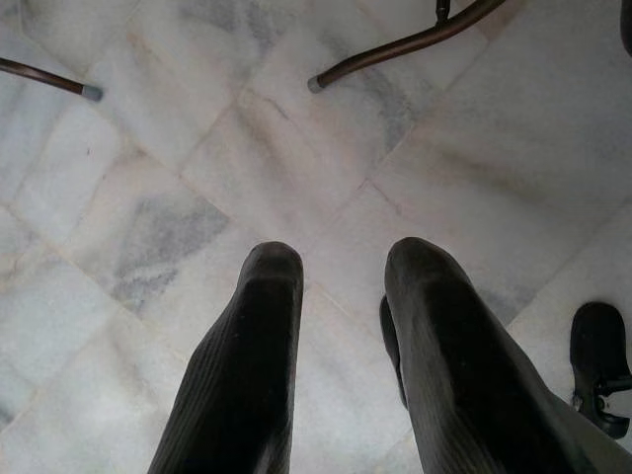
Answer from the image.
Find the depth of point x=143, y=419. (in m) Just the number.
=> 0.709
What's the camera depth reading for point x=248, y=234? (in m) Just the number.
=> 0.690
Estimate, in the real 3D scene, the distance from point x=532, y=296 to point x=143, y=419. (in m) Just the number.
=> 0.688
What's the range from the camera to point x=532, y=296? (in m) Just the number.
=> 0.624
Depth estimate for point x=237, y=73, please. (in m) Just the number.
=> 0.707
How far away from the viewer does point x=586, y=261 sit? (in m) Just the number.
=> 0.615
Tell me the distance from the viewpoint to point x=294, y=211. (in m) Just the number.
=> 0.680
